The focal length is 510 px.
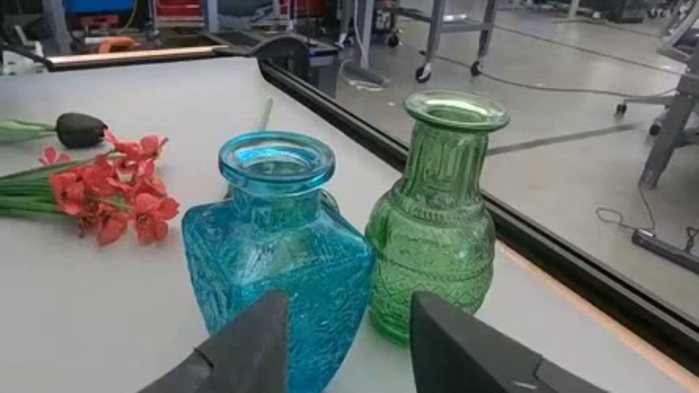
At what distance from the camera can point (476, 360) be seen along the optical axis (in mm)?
76

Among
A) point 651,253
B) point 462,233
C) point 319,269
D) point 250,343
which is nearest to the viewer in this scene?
point 250,343

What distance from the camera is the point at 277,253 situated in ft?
0.634

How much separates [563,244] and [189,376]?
361 mm

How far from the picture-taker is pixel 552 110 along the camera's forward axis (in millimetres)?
3730

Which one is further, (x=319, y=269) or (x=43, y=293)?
(x=43, y=293)

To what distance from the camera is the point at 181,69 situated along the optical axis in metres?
0.730

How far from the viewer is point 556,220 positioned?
2380mm

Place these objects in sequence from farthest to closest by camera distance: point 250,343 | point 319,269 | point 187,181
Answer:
point 187,181, point 319,269, point 250,343

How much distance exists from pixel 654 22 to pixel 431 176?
22.398 ft

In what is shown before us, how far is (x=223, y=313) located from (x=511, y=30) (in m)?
5.996

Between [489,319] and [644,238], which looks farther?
[644,238]

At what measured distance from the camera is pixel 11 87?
61.0 cm

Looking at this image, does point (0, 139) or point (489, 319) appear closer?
point (489, 319)

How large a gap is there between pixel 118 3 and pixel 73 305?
413.3 cm

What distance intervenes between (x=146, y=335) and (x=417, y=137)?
187 millimetres

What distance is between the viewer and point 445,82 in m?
4.076

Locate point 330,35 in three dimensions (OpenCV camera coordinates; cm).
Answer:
(-17.9, -140.5, 452.5)

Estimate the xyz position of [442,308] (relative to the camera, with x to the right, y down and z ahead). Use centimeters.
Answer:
(1.7, 2.1, 9.7)

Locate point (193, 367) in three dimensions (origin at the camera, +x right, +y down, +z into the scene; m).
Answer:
(-0.021, 0.023, 0.067)

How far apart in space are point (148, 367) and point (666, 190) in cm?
304.7

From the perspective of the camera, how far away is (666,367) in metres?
0.306

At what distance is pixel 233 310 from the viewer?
0.187m
